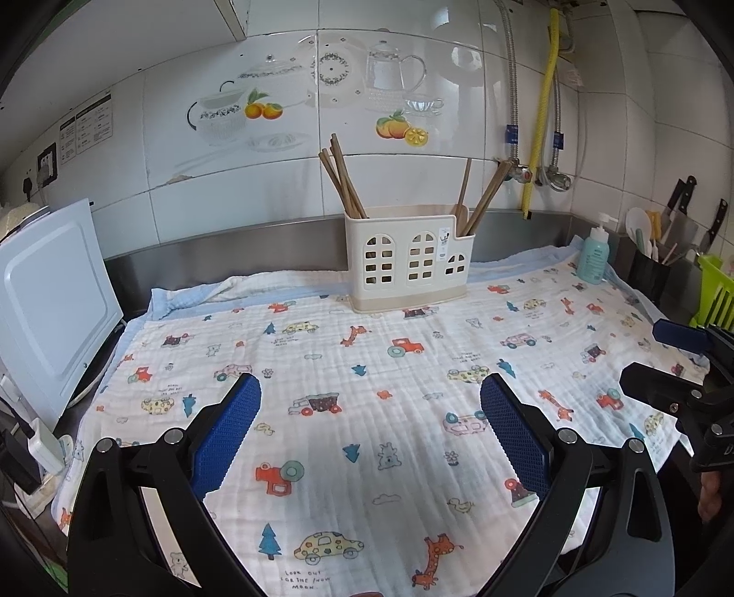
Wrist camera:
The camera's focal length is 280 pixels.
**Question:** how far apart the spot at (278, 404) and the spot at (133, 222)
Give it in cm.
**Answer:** 45.6 centimeters

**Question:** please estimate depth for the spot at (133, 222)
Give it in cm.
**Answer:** The spot at (133, 222) sits about 38.7 centimeters away.

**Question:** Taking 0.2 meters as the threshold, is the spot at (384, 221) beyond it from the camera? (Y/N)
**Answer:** Y

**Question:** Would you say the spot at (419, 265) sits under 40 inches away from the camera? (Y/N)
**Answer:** Y

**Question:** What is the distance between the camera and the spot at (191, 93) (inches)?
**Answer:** The camera is 12.4 inches from the spot at (191, 93).

